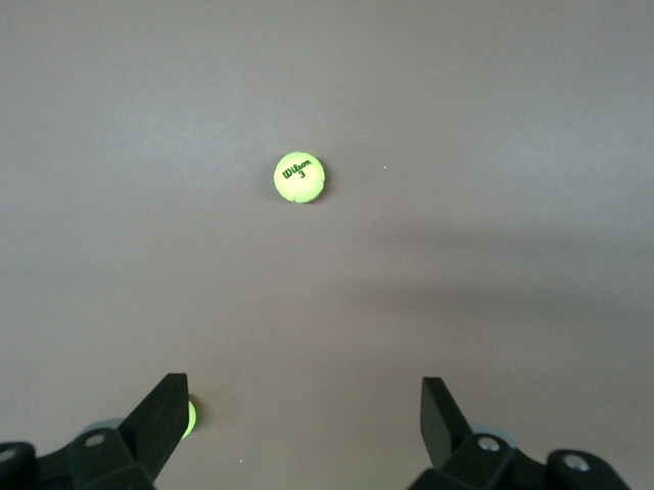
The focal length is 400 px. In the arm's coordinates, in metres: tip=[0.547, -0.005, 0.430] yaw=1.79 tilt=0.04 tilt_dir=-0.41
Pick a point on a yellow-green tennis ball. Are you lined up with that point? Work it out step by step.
Yellow-green tennis ball: pixel (298, 173)
Spot straight below the gripper: (331, 255)
Offset right in the picture ≈ -0.037 m
Offset up in the picture ≈ 0.118 m
Picture right, in the arm's axes = (cos(yaw), sin(yaw)) = (cos(1.79), sin(1.79)) = (-0.217, 0.976)
Picture up, in the arm's axes = (-sin(yaw), cos(yaw)) = (-0.976, -0.217)
Move = offset right × picture right + offset up × picture up = -0.037 × (-0.217, 0.976) + 0.118 × (-0.976, -0.217) = (-0.107, -0.062) m
Goal = tip + move = (0.547, -0.005) + (-0.107, -0.062) = (0.440, -0.067) m
Distance to move = √((-0.107)² + (-0.062)²) = 0.124 m
Lined up (within 0.02 m)? 0.124 ≥ 0.02, so no
